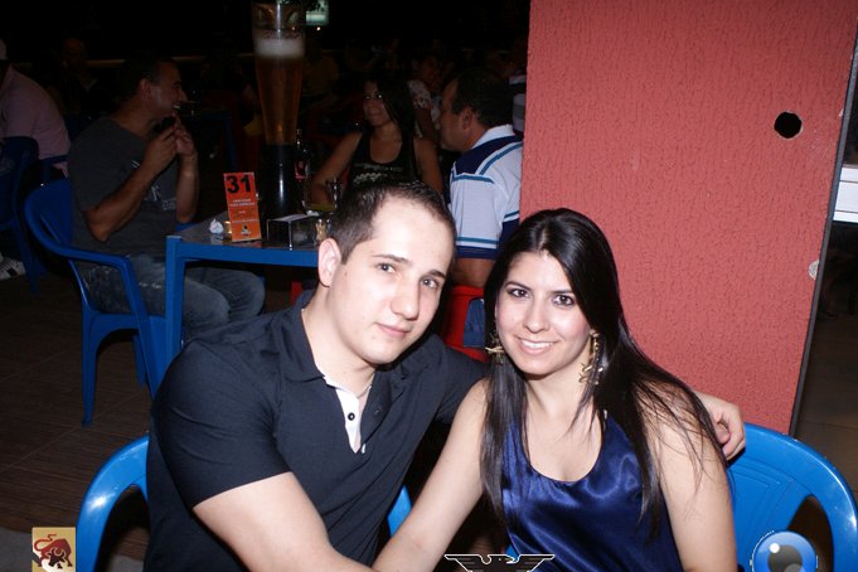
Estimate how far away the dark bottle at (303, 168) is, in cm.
318.4
